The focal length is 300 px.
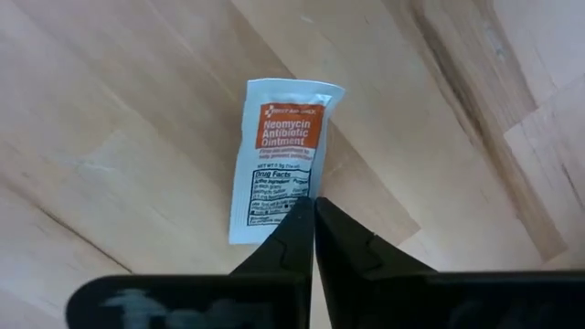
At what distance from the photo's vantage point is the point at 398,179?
10.9 centimetres

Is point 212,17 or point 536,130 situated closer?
point 212,17

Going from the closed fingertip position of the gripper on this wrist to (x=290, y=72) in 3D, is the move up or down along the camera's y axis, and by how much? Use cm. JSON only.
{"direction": "up", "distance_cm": 4.7}

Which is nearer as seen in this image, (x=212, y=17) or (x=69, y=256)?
(x=212, y=17)

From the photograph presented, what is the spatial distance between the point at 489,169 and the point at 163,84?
118 mm

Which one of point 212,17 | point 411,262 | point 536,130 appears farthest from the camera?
point 536,130

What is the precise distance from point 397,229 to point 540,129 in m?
0.06

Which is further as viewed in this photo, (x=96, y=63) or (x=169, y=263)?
(x=169, y=263)

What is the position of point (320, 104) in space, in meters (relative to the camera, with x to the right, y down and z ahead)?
(0.009, -0.019, 0.096)

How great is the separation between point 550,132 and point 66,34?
16.1 cm

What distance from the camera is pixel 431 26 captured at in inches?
3.54

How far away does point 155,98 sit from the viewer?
0.299ft

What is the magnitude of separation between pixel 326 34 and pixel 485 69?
0.178ft

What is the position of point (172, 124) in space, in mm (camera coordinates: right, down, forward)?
(-38, -13, 95)

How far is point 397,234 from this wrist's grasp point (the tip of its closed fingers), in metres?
0.04

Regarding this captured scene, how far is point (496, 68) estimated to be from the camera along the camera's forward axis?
0.10 metres

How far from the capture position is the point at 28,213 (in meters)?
0.10

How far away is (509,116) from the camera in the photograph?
0.10m

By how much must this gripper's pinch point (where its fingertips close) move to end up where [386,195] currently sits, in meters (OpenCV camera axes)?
(0.025, -0.007, 0.002)

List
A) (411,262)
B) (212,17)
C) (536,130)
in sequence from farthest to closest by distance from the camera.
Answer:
(536,130), (212,17), (411,262)

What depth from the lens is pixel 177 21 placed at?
0.08 metres

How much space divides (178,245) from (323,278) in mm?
56

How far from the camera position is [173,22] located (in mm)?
84

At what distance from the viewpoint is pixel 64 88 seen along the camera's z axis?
3.45 inches

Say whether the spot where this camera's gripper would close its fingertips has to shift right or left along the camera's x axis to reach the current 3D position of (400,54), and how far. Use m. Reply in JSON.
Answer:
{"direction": "right", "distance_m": 0.024}

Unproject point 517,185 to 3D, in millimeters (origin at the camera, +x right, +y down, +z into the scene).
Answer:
(89, 8, 115)
